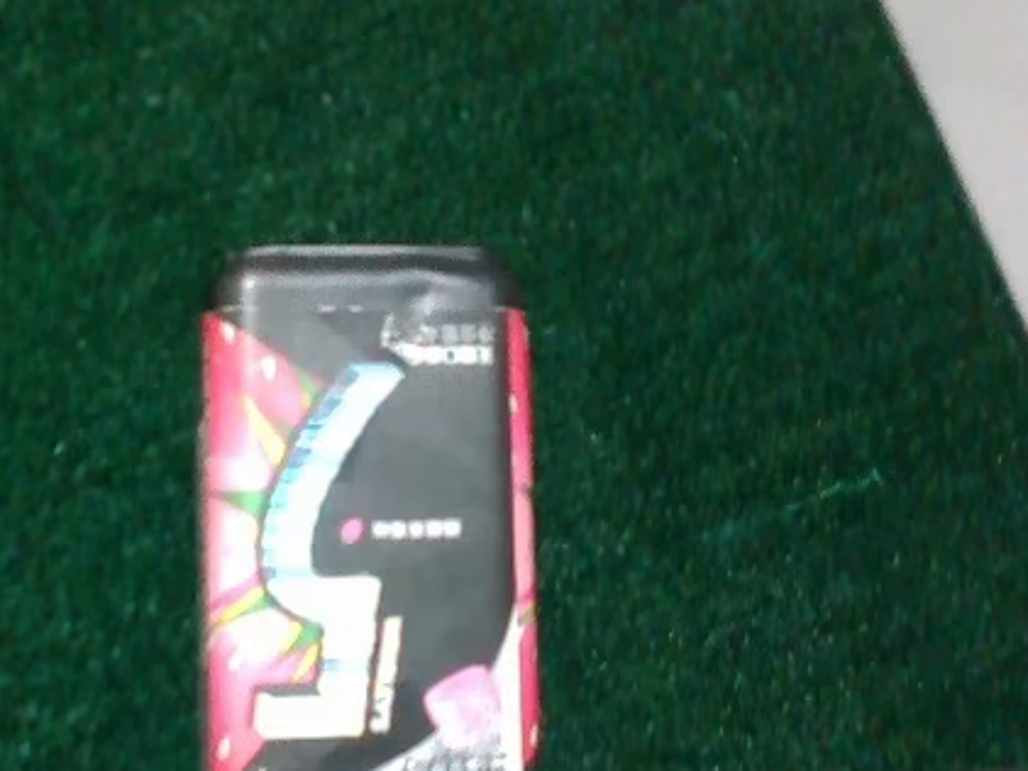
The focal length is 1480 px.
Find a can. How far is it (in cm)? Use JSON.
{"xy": [362, 433], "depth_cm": 18.3}
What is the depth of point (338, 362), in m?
0.184
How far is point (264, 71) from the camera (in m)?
0.229
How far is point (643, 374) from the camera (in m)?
0.233
